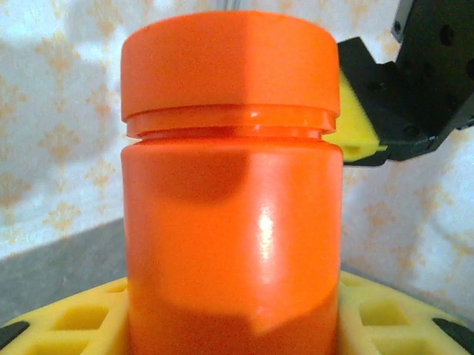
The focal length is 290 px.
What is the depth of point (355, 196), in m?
0.577
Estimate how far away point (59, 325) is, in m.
0.061
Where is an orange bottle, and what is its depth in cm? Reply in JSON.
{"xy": [232, 174], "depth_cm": 4.9}
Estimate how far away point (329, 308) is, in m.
0.061
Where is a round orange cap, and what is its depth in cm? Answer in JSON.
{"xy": [219, 57], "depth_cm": 4.9}
